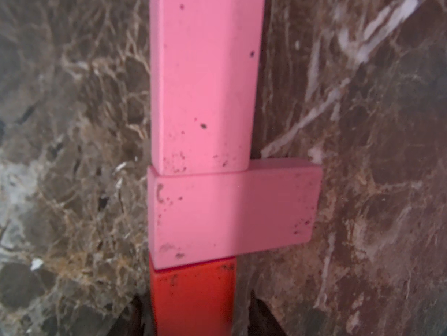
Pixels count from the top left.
Operator: Report the depth value at the long pink block at (206, 57). Answer in a sentence.
Robot: Looking through the camera, the long pink block at (206, 57) is about 6.7 centimetres away.
Operator: The red block at (192, 317) — depth? Answer in a sentence.
Robot: From where the picture was taken, the red block at (192, 317) is about 8.8 centimetres away.
Operator: dist the red block at (192, 317) to the point at (147, 173)? Reply in plain English.
Robot: Straight-line distance, the red block at (192, 317) to the point at (147, 173): 5.1 centimetres.
Operator: So how far is the point at (88, 183) from the long pink block at (206, 57)? Answer in a sentence.
Robot: The estimated distance from the long pink block at (206, 57) to the point at (88, 183) is 5.0 centimetres.
Operator: Give me the depth of the crosswise pink block at (232, 210). Answer in a sentence.
Robot: The picture puts the crosswise pink block at (232, 210) at a depth of 8.3 centimetres.
Operator: Distance from the crosswise pink block at (232, 210) to the point at (23, 163)? Answer in a sentence.
Robot: From the point at (23, 163) to the crosswise pink block at (232, 210) it is 6.5 centimetres.
Operator: Can you see whether the point at (338, 88) or the point at (23, 163) is farther from the camera? Answer in a sentence.
Robot: Depth comparison of the point at (338, 88) and the point at (23, 163): the farther is the point at (338, 88).
